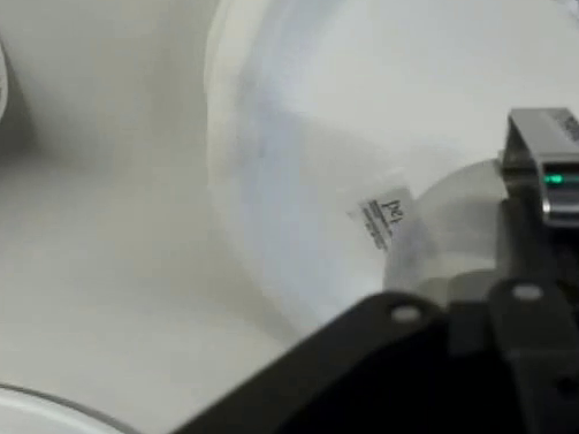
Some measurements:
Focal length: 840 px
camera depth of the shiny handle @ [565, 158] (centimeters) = 15
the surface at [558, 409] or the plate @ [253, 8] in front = surface at [558, 409]
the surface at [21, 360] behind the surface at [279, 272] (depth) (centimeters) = 6
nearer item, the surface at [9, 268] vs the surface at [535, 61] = surface at [535, 61]
